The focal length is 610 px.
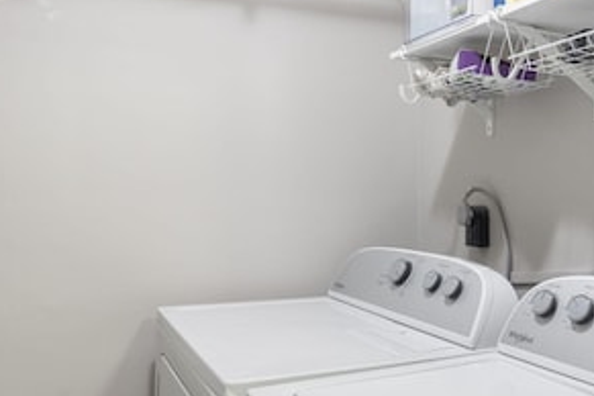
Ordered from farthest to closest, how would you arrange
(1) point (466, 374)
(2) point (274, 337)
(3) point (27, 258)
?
(3) point (27, 258) → (2) point (274, 337) → (1) point (466, 374)

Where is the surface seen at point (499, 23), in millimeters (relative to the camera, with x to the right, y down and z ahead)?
(468, -400, 1384)

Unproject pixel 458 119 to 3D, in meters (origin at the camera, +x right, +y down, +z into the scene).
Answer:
(0.56, -0.27, 2.07)

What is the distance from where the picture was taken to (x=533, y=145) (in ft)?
5.64

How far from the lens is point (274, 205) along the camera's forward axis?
2100 mm

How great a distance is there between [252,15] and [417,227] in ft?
3.16

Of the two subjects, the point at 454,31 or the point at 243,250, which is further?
the point at 243,250

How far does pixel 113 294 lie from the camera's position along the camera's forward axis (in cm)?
193

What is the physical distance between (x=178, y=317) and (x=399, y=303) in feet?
2.00

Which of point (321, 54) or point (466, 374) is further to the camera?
point (321, 54)

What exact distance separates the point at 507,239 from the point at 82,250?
1292 millimetres

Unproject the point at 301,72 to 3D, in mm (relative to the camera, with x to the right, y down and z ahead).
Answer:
(21, -434, 2148)

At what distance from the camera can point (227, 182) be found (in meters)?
2.05

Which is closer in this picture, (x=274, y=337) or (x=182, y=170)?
(x=274, y=337)

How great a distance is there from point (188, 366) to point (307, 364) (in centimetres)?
32

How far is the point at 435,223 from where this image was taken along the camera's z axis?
2184mm

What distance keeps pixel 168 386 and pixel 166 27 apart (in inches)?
43.9

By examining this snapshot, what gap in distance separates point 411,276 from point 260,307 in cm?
49

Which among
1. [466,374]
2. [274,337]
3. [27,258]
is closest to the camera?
[466,374]

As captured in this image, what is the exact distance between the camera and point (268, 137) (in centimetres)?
210

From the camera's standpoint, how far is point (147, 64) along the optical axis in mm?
1986

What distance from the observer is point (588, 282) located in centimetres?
111

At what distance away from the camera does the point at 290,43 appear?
7.02 ft
